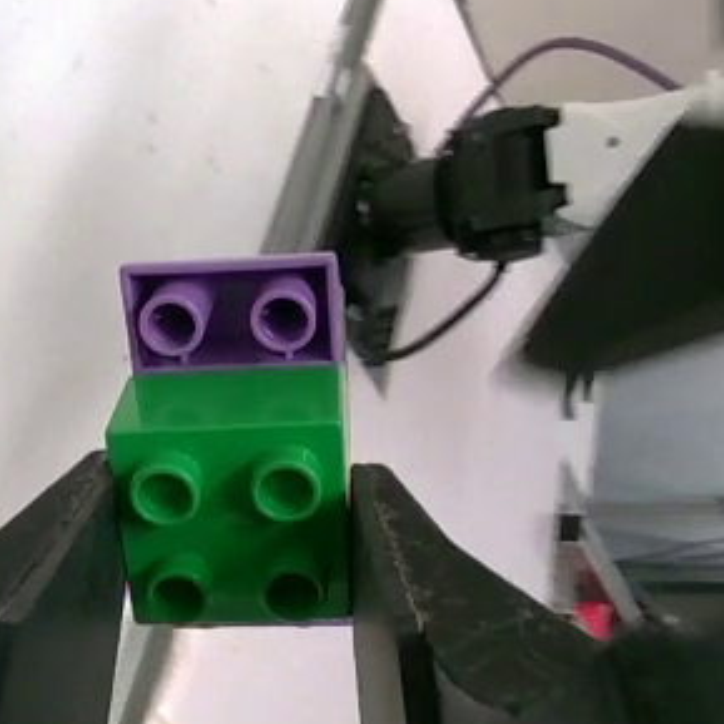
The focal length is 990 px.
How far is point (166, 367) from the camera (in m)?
0.14
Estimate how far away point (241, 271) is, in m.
0.14
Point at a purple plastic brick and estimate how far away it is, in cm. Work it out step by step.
Location: (246, 311)
Edges: (126, 319), (341, 307)
Size in the image = sqrt((341 - 126)^2 + (319 - 307)^2) = 215 px
Actual size ≈ 3.1 cm
Distance = focal length * actual size / size in the image = 990 * 3.1 / 215 = 14.3 cm
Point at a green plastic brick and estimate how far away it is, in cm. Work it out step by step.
Location: (229, 462)
Edges: (224, 372), (232, 622)
Size in the image = sqrt((232 - 224)^2 + (622 - 372)^2) = 250 px
Actual size ≈ 3.5 cm
Distance = focal length * actual size / size in the image = 990 * 3.5 / 250 = 13.9 cm
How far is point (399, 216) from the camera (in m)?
0.64
